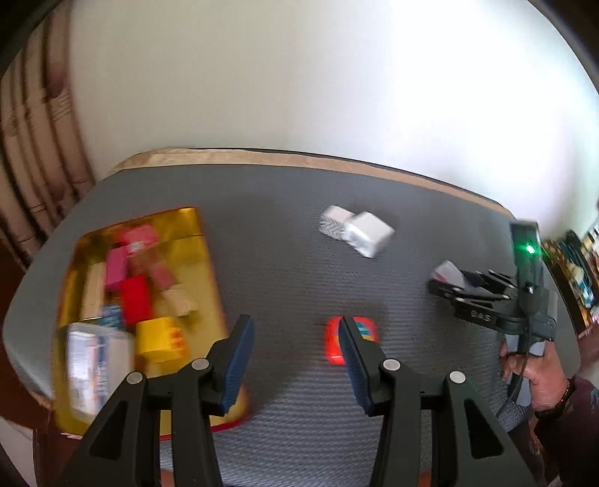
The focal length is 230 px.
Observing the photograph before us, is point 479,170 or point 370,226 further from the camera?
point 479,170

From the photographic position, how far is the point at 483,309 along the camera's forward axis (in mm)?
171

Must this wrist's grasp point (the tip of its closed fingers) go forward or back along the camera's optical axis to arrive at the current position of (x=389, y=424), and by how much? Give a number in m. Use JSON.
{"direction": "back", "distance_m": 0.084}

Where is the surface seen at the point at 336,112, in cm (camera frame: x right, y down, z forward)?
(9.3, -33.1, 44.5)

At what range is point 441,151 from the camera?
46.2cm

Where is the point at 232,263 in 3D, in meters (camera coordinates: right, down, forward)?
(-0.070, 0.006, 0.249)

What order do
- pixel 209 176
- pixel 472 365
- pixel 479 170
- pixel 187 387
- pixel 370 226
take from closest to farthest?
pixel 187 387 → pixel 472 365 → pixel 370 226 → pixel 209 176 → pixel 479 170

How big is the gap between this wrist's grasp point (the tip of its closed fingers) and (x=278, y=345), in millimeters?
76

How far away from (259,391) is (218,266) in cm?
13.8

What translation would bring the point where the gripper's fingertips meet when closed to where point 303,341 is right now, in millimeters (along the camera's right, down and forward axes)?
(7, 40, 66)

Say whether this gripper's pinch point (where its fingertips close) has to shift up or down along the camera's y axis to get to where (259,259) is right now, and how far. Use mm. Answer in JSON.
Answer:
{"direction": "up", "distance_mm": 33}

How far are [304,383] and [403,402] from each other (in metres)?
0.136

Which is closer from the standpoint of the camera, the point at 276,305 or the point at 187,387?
the point at 187,387

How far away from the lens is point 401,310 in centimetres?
22.3

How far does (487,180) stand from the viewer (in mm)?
480

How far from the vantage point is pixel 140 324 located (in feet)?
0.551

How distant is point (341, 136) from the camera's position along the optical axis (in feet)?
1.599

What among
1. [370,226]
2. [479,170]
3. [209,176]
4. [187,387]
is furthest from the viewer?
[479,170]

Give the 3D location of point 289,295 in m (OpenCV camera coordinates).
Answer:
(-0.006, 0.038, 0.228)

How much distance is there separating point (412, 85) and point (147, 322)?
62.1 cm

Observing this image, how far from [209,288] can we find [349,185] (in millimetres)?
289

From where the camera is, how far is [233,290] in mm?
226

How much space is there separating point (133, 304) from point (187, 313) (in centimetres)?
6.2

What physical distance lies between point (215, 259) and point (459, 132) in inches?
24.35

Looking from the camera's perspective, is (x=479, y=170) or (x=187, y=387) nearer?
(x=187, y=387)

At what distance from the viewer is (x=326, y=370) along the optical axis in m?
0.179

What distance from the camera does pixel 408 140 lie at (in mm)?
464
